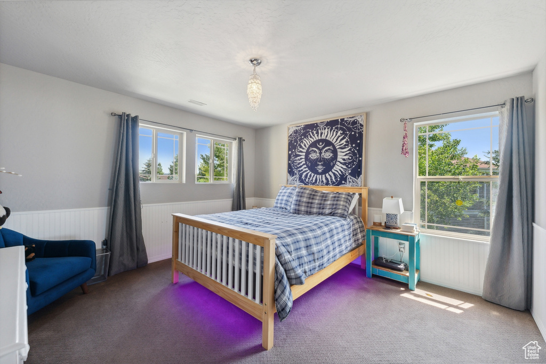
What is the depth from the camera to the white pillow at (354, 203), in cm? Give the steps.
Edge pixels: (357, 192), (348, 213)
Real span across the line of sight: about 31.5 cm
Span in the image = sqrt((357 - 348)^2 + (213 - 192)^2) = 23 px
Focal length: about 230 px
Depth = focal length * real span / span in the image = 230 * 31.5 / 23 = 315.0 cm
